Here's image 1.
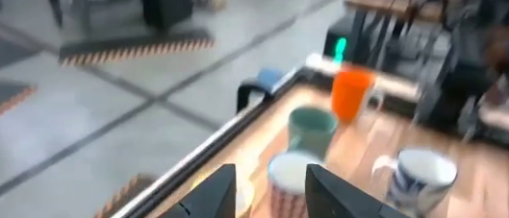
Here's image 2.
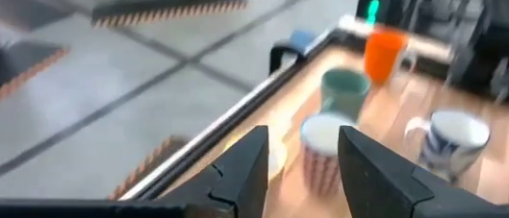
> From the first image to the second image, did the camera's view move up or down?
down
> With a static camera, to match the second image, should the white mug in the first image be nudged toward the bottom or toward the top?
toward the top
